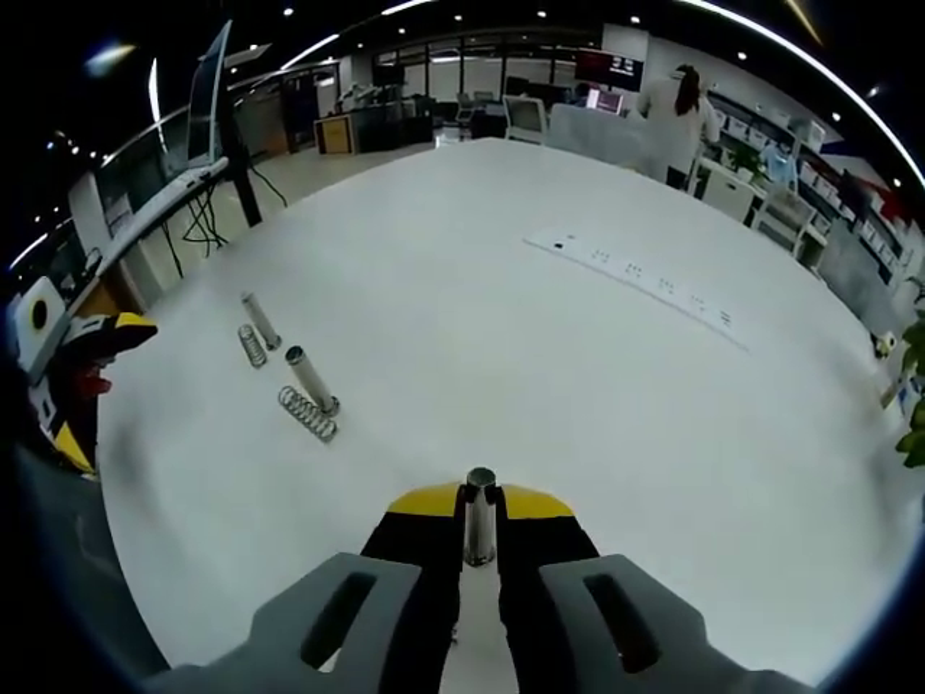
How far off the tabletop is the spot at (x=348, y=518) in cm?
0.0
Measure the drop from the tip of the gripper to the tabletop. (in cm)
3.8
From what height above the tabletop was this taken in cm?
17.3
